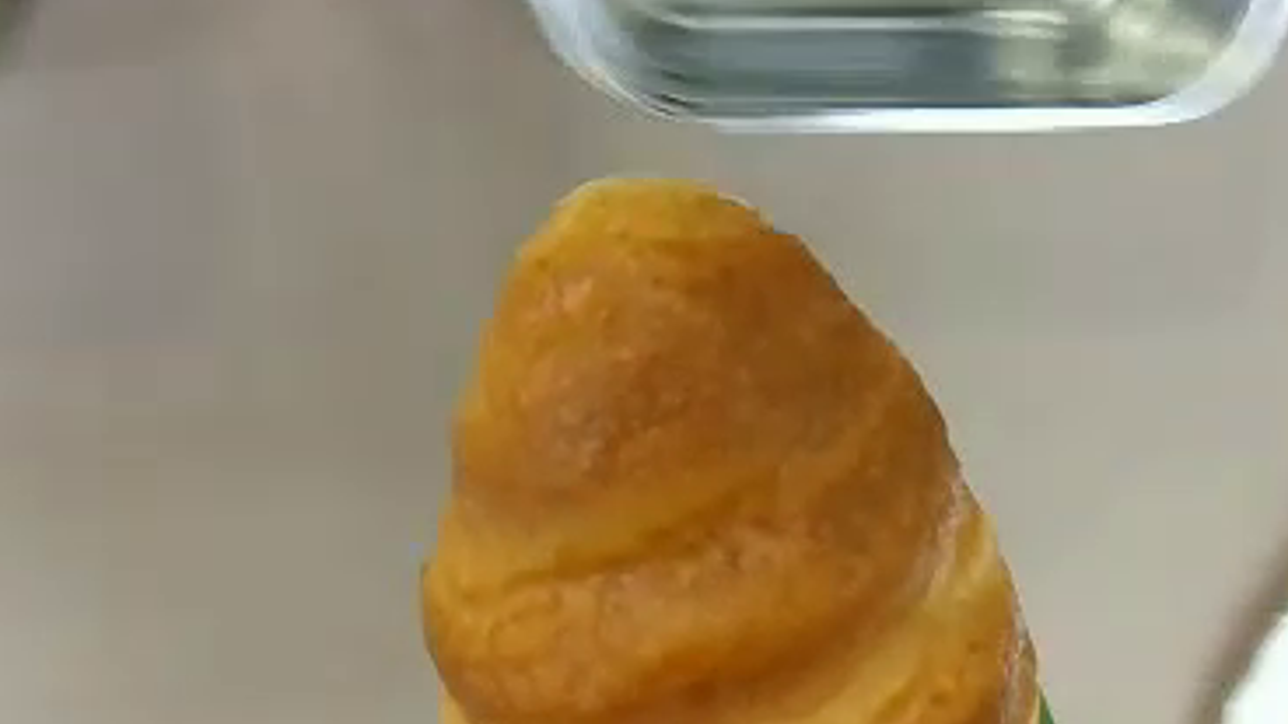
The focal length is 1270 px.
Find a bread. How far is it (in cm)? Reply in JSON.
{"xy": [736, 662], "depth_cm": 9.2}
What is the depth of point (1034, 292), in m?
0.276
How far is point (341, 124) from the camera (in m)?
0.258
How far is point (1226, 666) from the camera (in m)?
0.322
